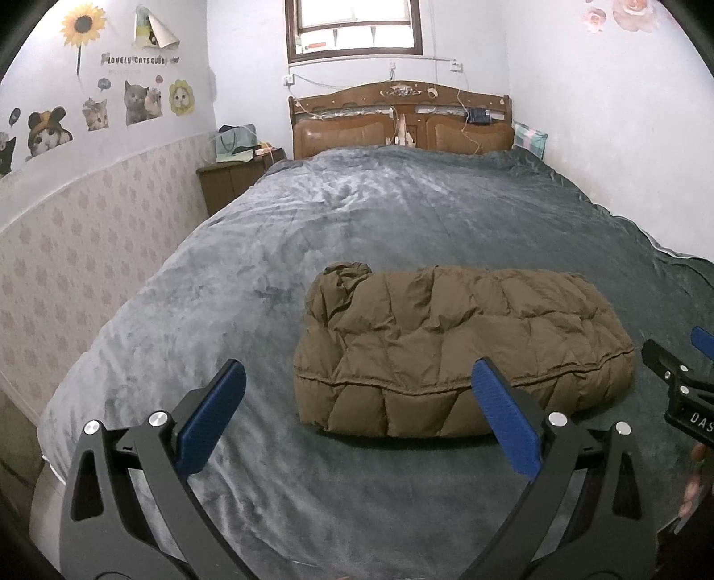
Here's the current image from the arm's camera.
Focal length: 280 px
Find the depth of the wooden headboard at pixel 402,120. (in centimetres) The camera is 187.4 centimetres from the wooden headboard at pixel 402,120.
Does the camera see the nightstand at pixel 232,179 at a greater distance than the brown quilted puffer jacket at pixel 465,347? Yes
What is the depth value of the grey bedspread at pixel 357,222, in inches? It's roughly 29.6 inches from the lens.
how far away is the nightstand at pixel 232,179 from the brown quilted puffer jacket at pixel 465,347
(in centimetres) I get 232.7 centimetres.
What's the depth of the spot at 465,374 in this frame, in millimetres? 221 millimetres, roughly.
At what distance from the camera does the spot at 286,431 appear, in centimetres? 26.7 centimetres from the camera.
